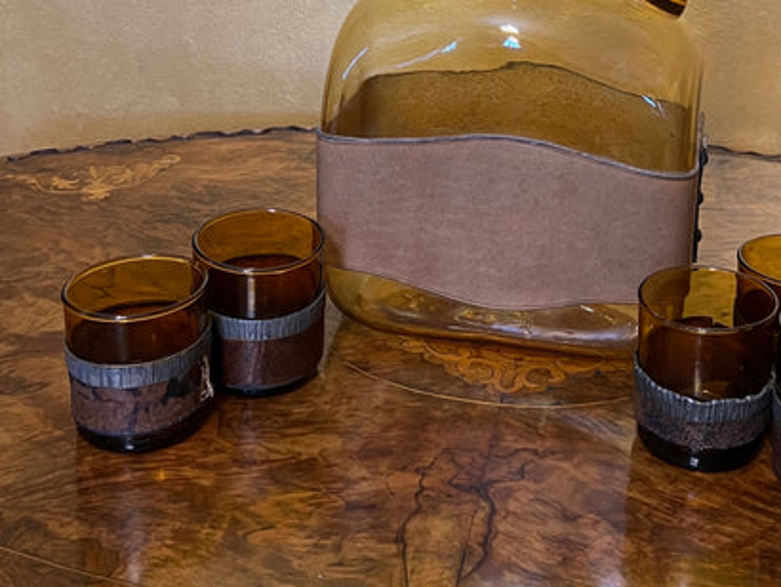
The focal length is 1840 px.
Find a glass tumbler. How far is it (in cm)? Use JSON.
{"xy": [703, 366], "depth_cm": 63.6}
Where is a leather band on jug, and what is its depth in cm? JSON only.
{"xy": [501, 220], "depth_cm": 68.8}
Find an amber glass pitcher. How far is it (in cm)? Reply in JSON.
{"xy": [524, 50], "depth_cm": 68.9}
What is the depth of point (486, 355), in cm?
70.3
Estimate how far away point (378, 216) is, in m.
0.70
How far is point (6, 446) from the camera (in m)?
0.64
